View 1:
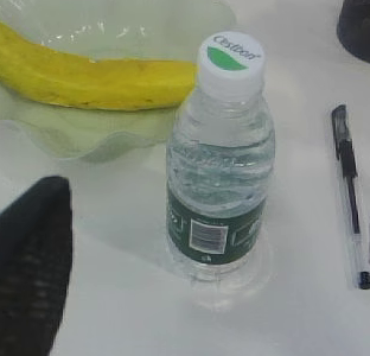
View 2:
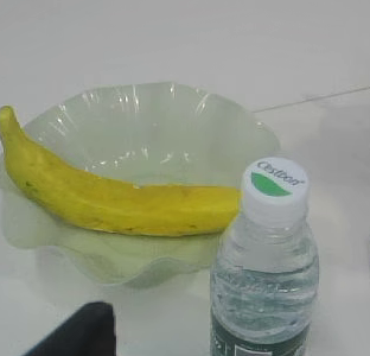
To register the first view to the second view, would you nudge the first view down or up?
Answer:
down
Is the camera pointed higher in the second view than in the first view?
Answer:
yes
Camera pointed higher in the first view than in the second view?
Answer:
no
